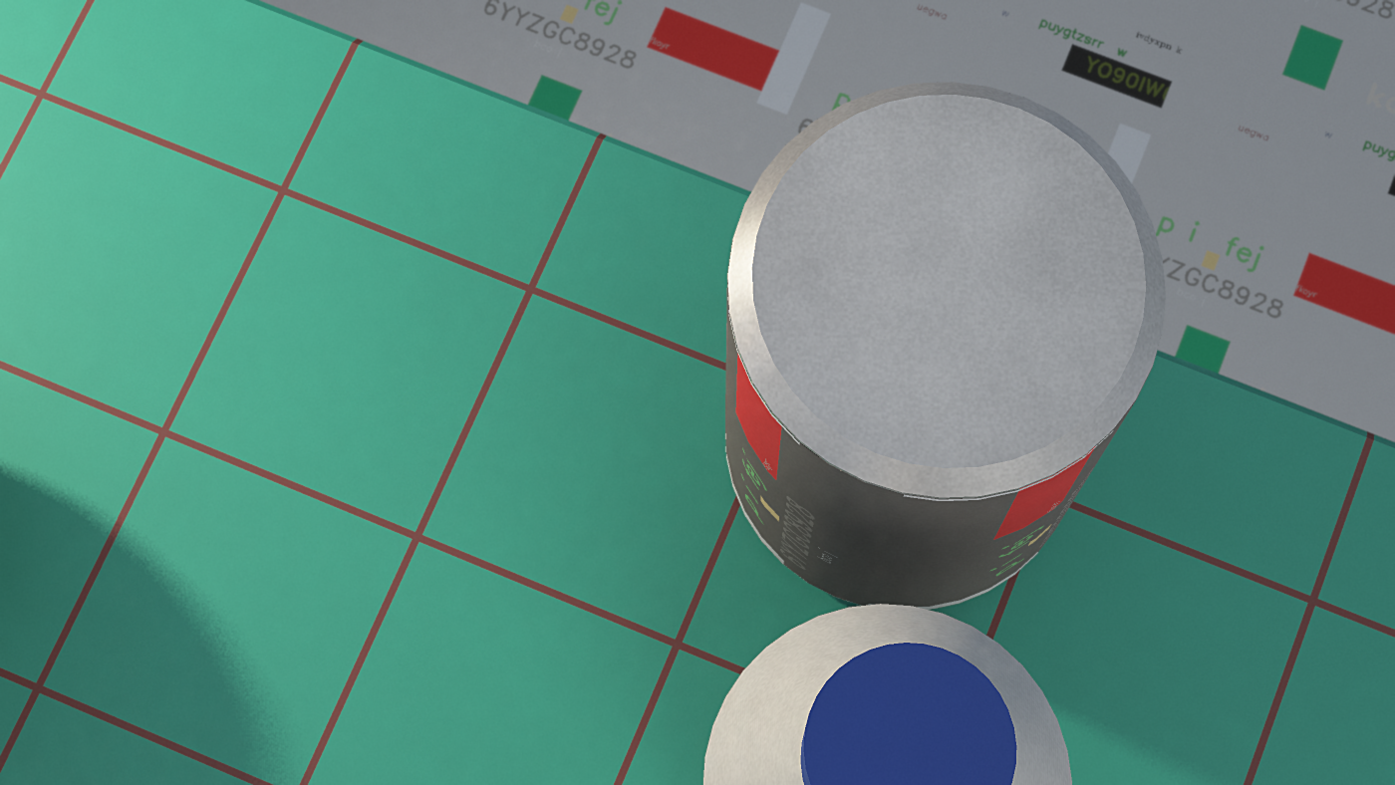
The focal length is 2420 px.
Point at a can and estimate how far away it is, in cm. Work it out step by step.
Location: (932, 339)
Edge pixels: (726, 339), (1156, 352)
Size in the image = √((1156 − 726)² + (352 − 339)²) = 430 px
True size ≈ 7.2 cm
Distance from the camera = focal length × true size / size in the image = 2420 × 7.2 / 430 = 40.5 cm
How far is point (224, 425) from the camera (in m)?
0.514
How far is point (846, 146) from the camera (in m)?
0.412
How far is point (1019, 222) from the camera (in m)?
0.408
